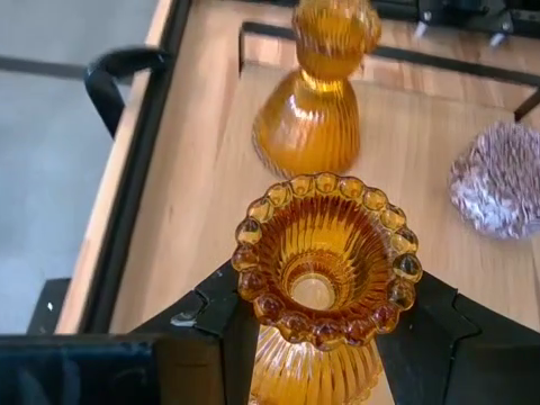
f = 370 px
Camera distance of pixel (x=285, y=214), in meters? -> That's 0.086 m.
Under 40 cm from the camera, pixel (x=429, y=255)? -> yes
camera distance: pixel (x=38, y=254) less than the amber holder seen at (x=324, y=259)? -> no
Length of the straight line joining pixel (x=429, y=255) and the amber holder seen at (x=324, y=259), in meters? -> Roughly 0.131 m.
